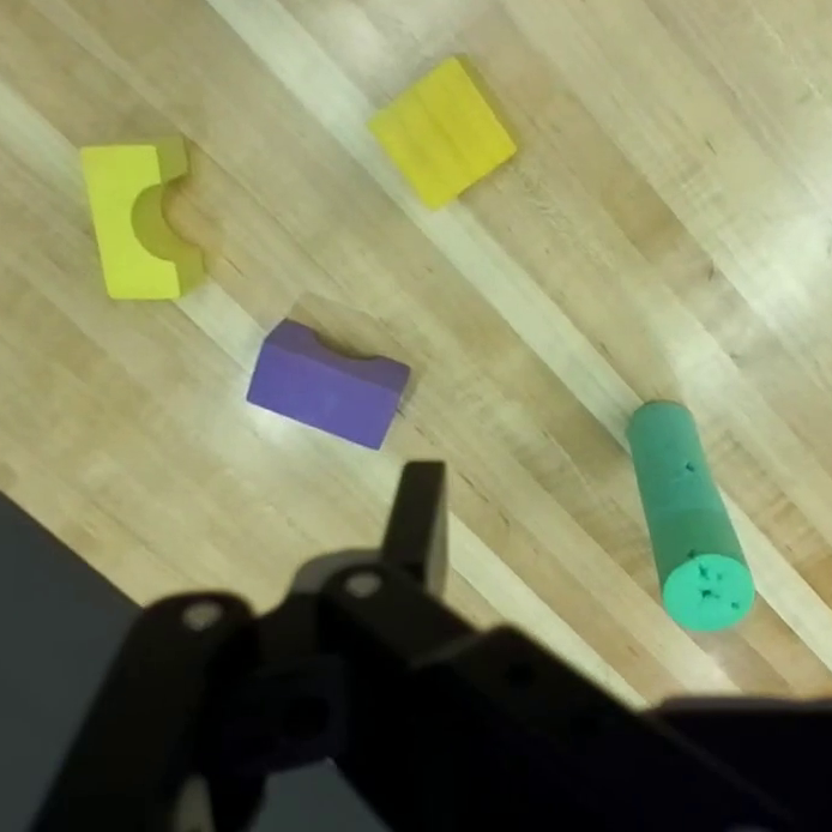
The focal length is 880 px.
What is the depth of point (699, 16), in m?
0.420
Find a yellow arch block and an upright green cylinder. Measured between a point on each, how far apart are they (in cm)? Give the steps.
Yellow arch block: at (127, 219), depth: about 43.0 cm
Upright green cylinder: at (683, 484), depth: about 40.9 cm
Gap across the image: about 29.7 cm
Depth gap = 43.0 - 40.9 = 2.1 cm
Straight-line distance = sqrt(gap across the image^2 + depth gap^2) = sqrt(29.7^2 + 2.1^2) = 29.8 cm
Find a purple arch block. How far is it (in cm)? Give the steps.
Location: (329, 385)
Edges: (258, 356), (398, 411)
Apparent size = sqrt((398 - 258)^2 + (411 - 356)^2) = 150 px
Physical size: about 7.7 cm
Depth = focal length * physical size / apparent size = 880 * 7.7 / 150 = 45.2 cm
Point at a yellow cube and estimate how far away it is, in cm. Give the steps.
Location: (444, 133)
Edges: (410, 87), (477, 182)
Apparent size = sqrt((477 - 410)^2 + (182 - 87)^2) = 116 px
Physical size: about 5.0 cm
Depth = focal length * physical size / apparent size = 880 * 5.0 / 116 = 37.9 cm
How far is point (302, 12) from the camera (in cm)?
42.6
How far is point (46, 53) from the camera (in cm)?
43.8
